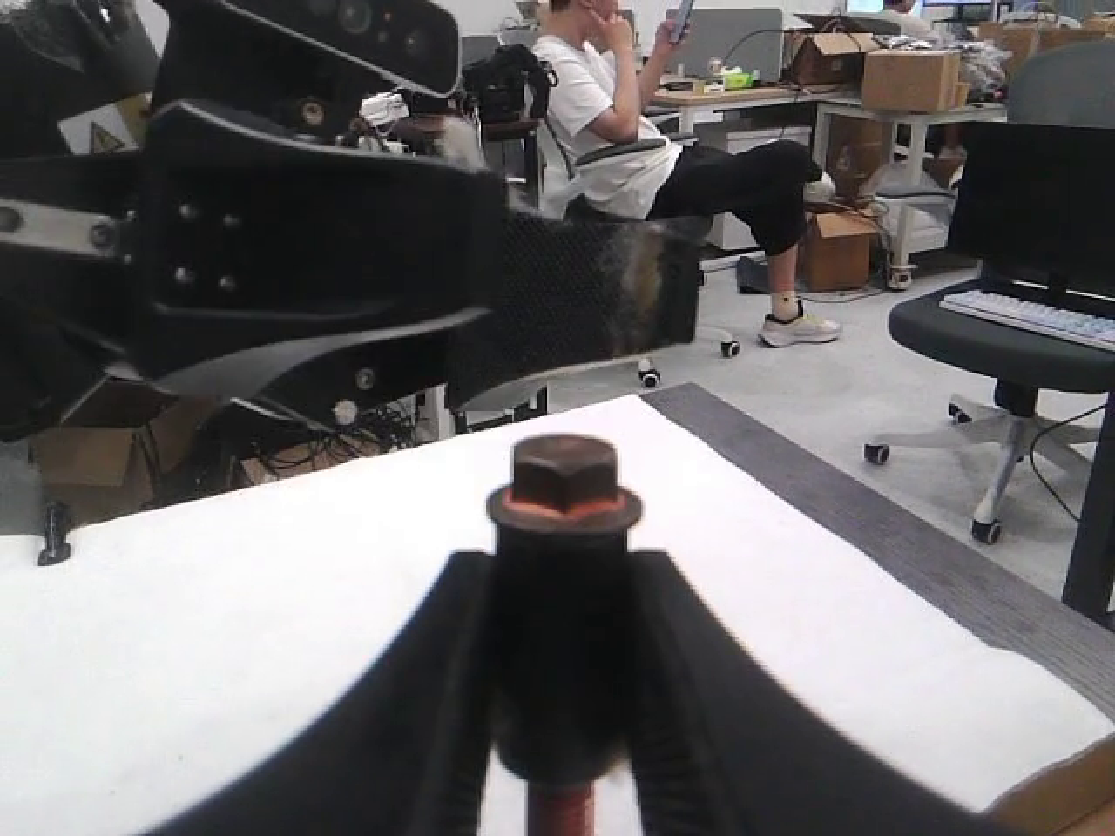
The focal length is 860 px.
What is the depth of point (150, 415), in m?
1.878
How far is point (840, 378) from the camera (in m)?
2.455
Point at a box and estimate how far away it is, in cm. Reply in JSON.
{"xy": [903, 79], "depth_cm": 279.8}
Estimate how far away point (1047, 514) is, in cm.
180.6
